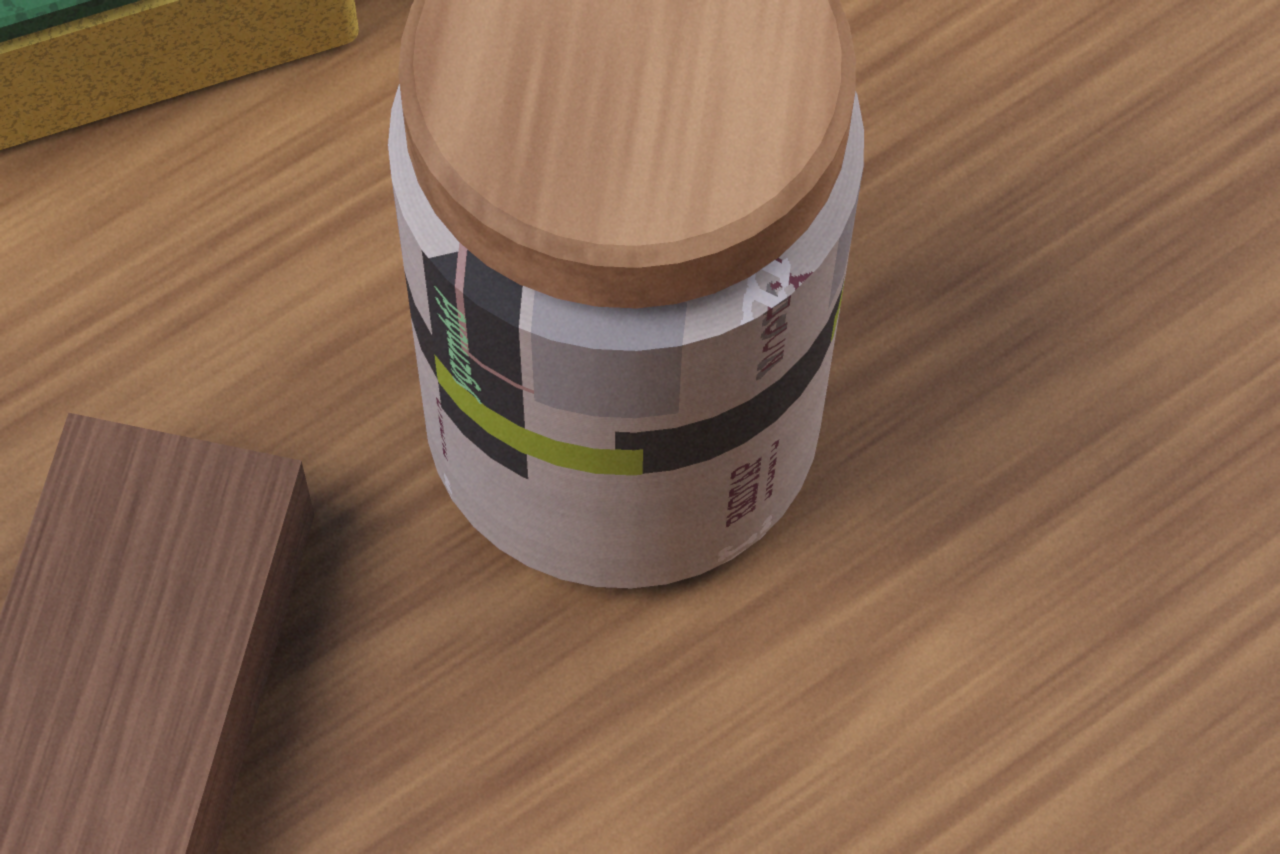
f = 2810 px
nearer the camera? point x=597, y=567 or the jar at pixel x=625, y=267
=> jar at pixel x=625, y=267
need distance point x=444, y=191 to the jar at pixel x=625, y=267
Give it in inches. No need to be exact. Digits only.
=> 1
how far away is point x=1095, y=268 from the camera in this shot
Give it in inches. No need to be exact. Digits only.
=> 19
Quick one: depth of point x=444, y=191 in inches? No need to be exact. Digits only.
=> 14
